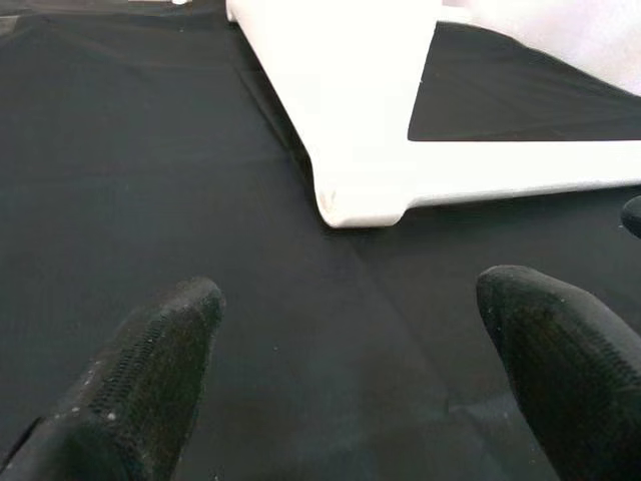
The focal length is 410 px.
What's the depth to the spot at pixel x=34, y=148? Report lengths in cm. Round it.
Depth: 30 centimeters.
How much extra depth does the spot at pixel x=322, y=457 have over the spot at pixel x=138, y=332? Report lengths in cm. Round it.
Looks like 10 centimeters.
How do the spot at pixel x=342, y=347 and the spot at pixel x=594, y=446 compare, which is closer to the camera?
The spot at pixel x=594, y=446 is nearer.
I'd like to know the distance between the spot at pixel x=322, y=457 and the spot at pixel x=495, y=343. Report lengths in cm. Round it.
Around 11 centimeters.
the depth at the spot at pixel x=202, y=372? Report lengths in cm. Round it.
It's roughly 9 centimeters from the lens.
